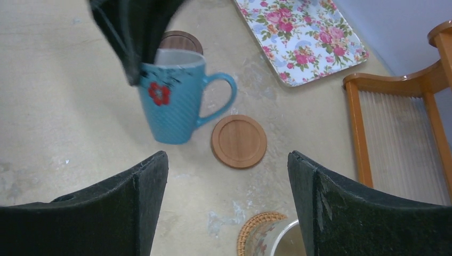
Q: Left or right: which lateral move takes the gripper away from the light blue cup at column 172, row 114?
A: Right
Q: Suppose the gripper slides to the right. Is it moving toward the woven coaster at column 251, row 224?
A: Yes
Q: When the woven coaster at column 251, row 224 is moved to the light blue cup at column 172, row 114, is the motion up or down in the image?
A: Up
